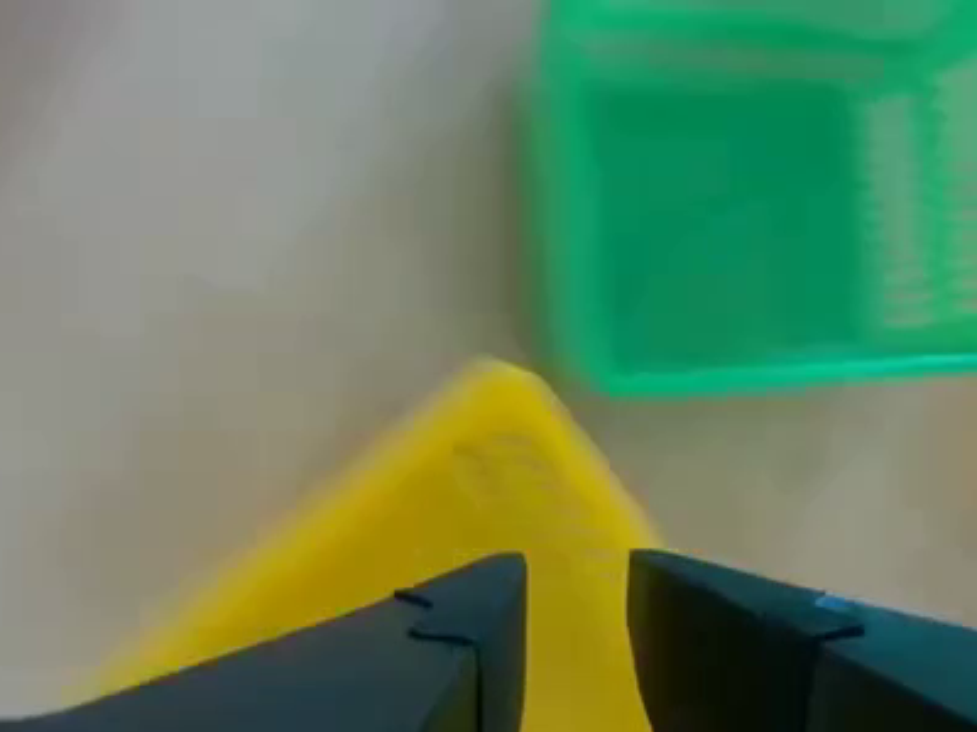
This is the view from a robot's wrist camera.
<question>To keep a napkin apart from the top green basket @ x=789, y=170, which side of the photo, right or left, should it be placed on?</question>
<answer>left</answer>
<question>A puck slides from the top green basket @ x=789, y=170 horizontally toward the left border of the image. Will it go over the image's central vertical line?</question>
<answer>yes</answer>
